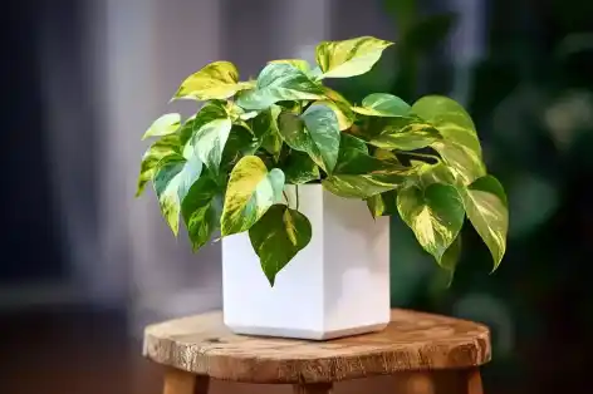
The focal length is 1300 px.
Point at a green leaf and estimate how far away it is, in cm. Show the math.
Location: (488, 213)
Opposite edges: (479, 178), (498, 266)
Size in the image = sqrt((498 - 479)**2 + (266 - 178)**2) = 90 px
True size ~ 8.0 cm
Distance = focal length * true size / size in the image = 1300 * 8.0 / 90 = 115.6 cm
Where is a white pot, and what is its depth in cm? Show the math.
Location: (314, 275)
Opposite edges: (224, 314), (388, 242)
Size in the image = sqrt((388 - 224)**2 + (314 - 242)**2) = 179 px
True size ~ 15.8 cm
Distance = focal length * true size / size in the image = 1300 * 15.8 / 179 = 114.7 cm
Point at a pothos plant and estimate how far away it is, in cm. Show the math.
Location: (323, 152)
Opposite edges: (145, 137), (501, 187)
Size in the image = sqrt((501 - 145)**2 + (187 - 137)**2) = 359 px
True size ~ 31.0 cm
Distance = focal length * true size / size in the image = 1300 * 31.0 / 359 = 112.3 cm
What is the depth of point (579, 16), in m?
1.39
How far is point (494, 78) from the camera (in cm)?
140.6
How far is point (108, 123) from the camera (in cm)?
143.3
